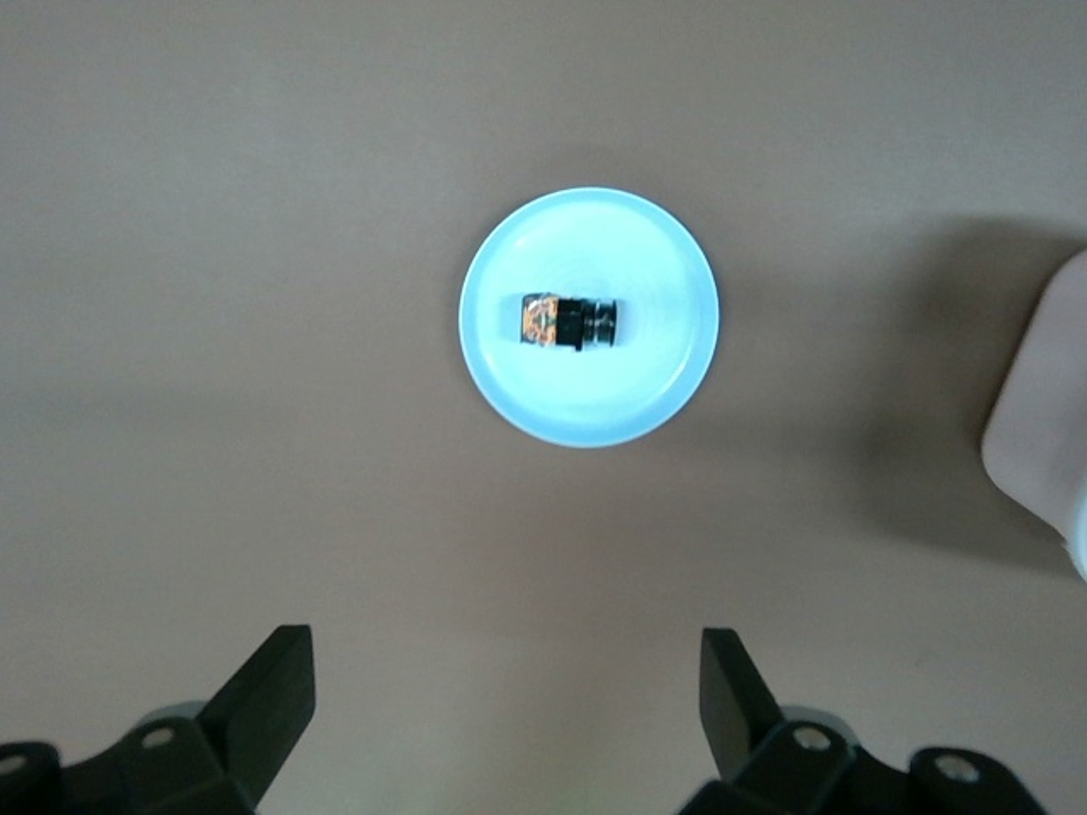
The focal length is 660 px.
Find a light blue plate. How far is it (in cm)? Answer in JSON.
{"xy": [597, 406], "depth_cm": 50.1}
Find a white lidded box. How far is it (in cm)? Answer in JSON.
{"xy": [1043, 423], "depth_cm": 42.9}
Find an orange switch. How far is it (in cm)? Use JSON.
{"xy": [569, 321], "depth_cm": 46.0}
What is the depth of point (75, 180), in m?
0.472
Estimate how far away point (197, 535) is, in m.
0.546
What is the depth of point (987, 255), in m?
0.472
